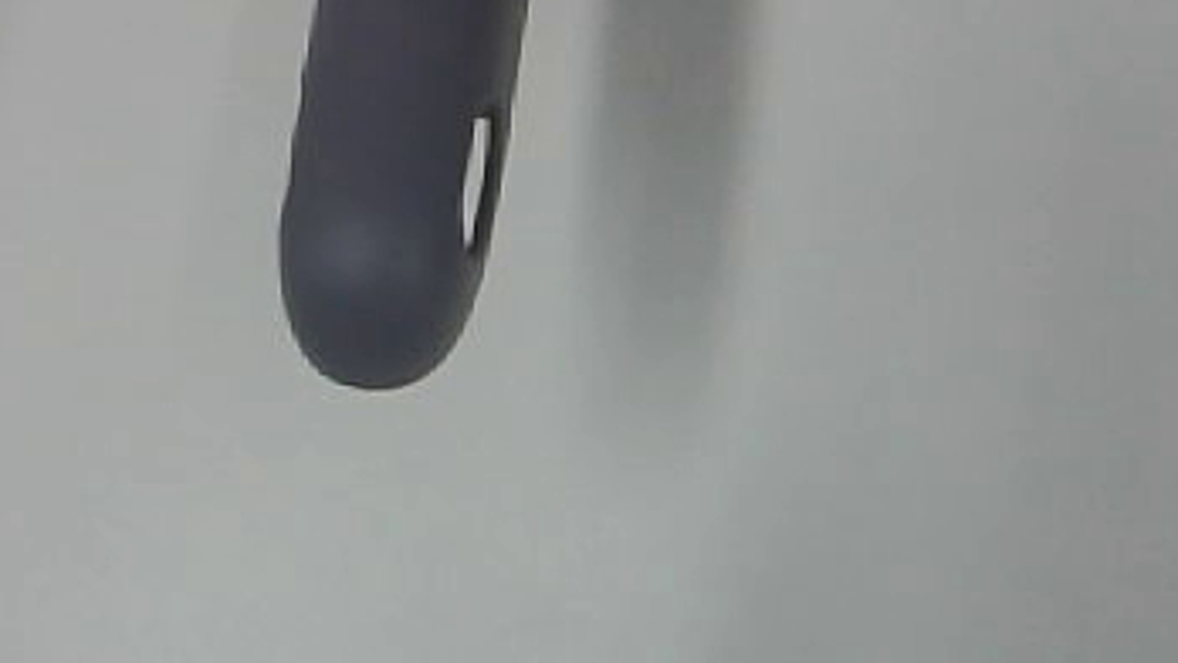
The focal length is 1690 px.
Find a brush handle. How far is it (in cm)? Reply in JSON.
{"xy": [414, 45], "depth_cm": 22.8}
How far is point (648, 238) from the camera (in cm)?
36.3
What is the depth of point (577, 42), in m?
0.37
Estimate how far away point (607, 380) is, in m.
0.36
